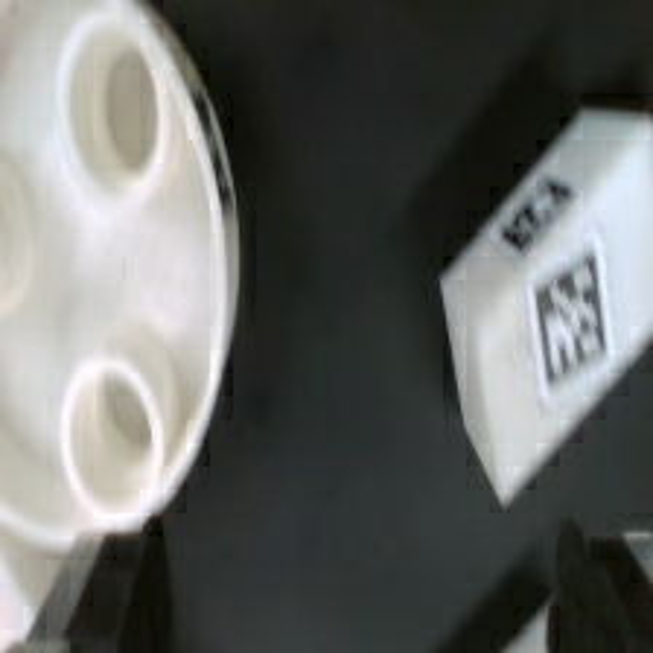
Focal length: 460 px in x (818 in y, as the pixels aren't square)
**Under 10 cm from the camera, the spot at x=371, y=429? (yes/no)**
No

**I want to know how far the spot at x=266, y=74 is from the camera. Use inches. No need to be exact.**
About 6 in

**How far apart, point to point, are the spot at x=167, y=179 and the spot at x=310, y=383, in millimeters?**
About 67 mm

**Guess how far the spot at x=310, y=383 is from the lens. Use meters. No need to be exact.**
About 0.18 m

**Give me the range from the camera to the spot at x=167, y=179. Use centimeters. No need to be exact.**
About 16 cm

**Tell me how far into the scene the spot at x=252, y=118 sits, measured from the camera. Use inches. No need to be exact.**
About 7 in

